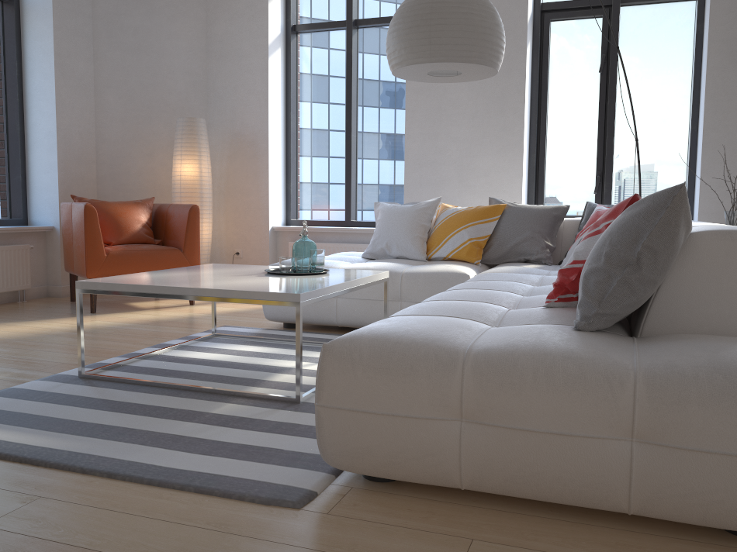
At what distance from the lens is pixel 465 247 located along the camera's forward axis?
14.6ft

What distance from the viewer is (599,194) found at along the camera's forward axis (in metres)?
5.76

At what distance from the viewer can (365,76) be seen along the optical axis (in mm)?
6415

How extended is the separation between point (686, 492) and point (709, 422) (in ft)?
0.58

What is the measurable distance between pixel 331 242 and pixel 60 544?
486 cm

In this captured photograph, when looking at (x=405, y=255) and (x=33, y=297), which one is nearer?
(x=405, y=255)

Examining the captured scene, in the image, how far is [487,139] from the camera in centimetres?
562

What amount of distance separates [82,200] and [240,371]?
9.45ft

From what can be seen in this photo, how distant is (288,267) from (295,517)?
70.3 inches

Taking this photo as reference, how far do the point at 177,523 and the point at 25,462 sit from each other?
0.68 m

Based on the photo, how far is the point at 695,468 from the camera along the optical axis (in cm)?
157

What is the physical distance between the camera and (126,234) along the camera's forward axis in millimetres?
5303

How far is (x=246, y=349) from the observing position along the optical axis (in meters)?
3.71

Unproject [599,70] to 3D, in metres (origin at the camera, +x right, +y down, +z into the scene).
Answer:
(1.89, -1.68, 5.62)

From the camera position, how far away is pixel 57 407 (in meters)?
2.61

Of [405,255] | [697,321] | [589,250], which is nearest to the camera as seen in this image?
[697,321]

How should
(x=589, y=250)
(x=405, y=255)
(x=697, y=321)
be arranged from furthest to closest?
(x=405, y=255)
(x=589, y=250)
(x=697, y=321)

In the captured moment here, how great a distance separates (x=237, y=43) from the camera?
632cm

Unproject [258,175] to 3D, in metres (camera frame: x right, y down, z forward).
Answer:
(-1.02, -0.93, 6.36)

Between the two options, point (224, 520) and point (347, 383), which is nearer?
point (224, 520)

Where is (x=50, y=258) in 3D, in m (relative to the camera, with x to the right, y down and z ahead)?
(-2.68, -0.15, 5.82)

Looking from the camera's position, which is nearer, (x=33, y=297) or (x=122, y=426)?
(x=122, y=426)

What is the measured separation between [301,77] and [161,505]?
5.45 meters
